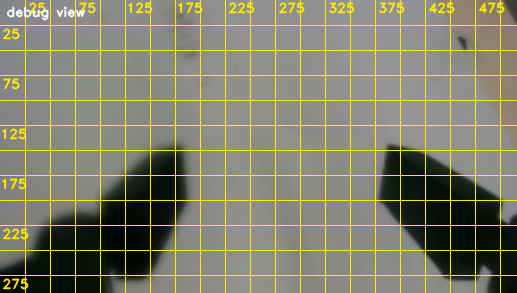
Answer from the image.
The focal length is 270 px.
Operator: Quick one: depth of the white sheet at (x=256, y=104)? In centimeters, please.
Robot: 25.6 cm
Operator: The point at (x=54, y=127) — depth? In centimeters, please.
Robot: 25.0 cm
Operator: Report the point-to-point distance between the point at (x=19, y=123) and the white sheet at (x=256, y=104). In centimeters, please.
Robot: 22.7 cm
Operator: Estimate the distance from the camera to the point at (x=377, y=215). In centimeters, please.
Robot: 24.0 cm
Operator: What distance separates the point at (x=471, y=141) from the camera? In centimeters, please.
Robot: 25.3 cm
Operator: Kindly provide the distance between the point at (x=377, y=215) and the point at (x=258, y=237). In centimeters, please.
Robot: 10.9 cm
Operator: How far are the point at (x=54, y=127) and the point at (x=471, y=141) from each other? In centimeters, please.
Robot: 39.9 cm
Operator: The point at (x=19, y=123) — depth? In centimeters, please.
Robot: 25.1 cm
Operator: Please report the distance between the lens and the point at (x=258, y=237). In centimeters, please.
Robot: 23.5 cm
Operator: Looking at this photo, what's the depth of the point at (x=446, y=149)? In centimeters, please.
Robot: 25.1 cm
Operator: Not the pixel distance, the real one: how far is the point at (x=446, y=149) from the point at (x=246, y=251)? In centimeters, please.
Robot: 21.1 cm
